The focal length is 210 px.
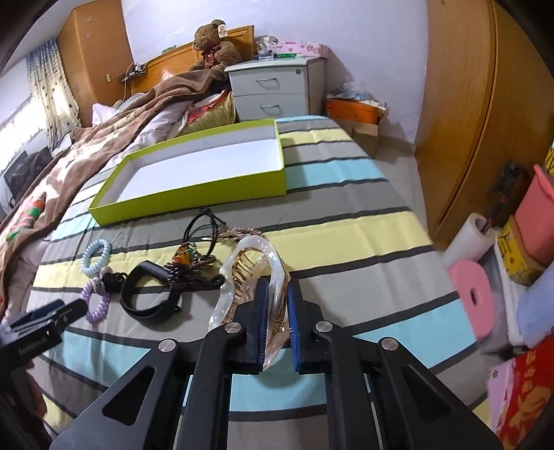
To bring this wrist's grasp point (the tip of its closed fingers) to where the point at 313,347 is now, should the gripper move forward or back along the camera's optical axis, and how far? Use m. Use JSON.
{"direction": "back", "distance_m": 0.059}

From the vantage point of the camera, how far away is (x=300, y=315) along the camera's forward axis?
0.087 meters

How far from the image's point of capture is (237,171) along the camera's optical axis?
0.262m

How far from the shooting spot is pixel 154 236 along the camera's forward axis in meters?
0.208

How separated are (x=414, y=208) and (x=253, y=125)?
878 mm

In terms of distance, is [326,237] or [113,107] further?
[113,107]

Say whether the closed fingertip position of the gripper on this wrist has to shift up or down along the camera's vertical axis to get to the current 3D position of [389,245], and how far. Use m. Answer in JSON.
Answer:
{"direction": "up", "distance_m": 0.025}

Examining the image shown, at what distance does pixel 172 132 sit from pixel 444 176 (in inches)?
42.17

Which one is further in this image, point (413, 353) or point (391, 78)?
point (391, 78)

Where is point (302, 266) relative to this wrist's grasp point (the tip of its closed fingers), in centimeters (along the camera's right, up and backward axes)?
(2.0, 1.0, -3.9)

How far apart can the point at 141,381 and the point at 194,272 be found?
10.5cm

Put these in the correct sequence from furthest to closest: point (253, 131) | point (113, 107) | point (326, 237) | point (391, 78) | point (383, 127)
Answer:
point (113, 107)
point (383, 127)
point (391, 78)
point (253, 131)
point (326, 237)

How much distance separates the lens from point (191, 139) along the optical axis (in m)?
0.306

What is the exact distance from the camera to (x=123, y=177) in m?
0.294

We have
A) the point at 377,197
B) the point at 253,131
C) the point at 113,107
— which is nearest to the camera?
the point at 377,197

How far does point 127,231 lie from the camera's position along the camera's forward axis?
219mm

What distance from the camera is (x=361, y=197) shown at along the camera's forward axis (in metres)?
0.211

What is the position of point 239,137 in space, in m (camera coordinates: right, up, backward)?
(-0.057, 0.149, -0.310)

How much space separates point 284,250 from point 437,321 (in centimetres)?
14.4

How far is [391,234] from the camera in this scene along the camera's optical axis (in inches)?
6.97

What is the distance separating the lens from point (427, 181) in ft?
2.621

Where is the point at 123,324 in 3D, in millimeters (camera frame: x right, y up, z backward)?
(-137, -83, -143)

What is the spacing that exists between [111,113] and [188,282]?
1923 millimetres

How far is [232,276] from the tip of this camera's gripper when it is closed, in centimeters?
3.1

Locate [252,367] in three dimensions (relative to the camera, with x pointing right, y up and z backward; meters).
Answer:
(-0.008, -0.047, -0.063)

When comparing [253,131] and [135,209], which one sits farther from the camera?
[253,131]

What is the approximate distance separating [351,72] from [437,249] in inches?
42.08
